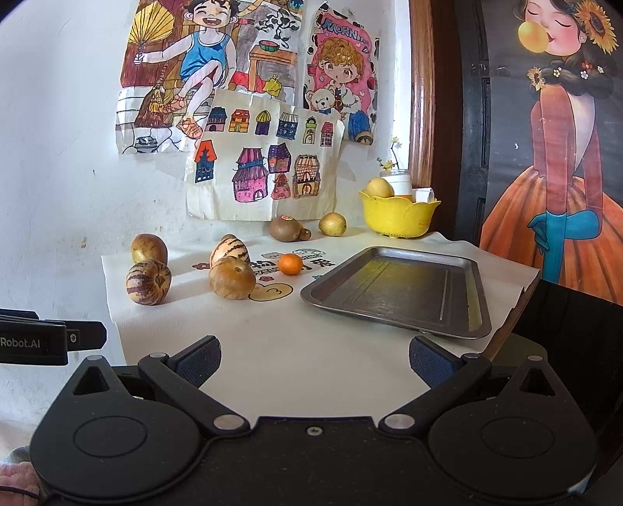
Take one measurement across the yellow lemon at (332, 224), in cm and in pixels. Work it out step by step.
Physical size: about 6.4 cm
Edge pixels: (318, 224), (346, 224)
Apparent size = 346 - 318 = 28 px
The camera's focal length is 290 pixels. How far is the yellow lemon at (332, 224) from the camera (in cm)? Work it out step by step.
Depth = focal length * physical size / apparent size = 290 * 6.4 / 28 = 66.3 cm
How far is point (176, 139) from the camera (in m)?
0.444
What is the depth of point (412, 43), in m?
0.647
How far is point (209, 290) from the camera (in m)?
0.333
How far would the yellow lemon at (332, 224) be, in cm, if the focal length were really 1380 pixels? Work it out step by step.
Depth = focal length * physical size / apparent size = 1380 * 6.4 / 28 = 315.4 cm
